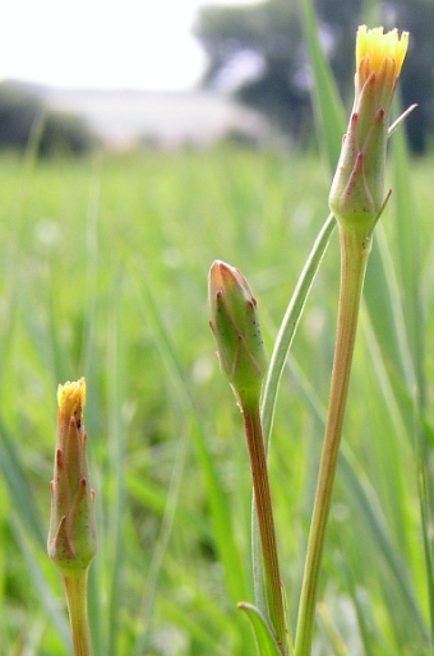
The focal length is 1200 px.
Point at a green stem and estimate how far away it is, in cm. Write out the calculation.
Pixel: (266, 520)
Opposite edges: (250, 402), (284, 652)
Span in pixels = √((284 − 250)² + (652 − 402)²) = 252 px
Physical span ≈ 3.4 cm
Depth = focal length × physical span / span in pixels = 1200 × 3.4 / 252 = 16.2 cm
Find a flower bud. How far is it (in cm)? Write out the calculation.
Pixel: (368, 130)
Opposite edges: (352, 222), (381, 28)
Span in pixels = √((381 − 352)² + (222 − 28)²) = 196 px
Physical span ≈ 2.7 cm
Depth = focal length × physical span / span in pixels = 1200 × 2.7 / 196 = 16.5 cm
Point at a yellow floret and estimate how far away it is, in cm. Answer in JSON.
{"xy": [381, 47], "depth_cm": 15.9}
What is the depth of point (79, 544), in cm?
17.4
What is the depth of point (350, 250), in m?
0.166
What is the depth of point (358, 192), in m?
0.164
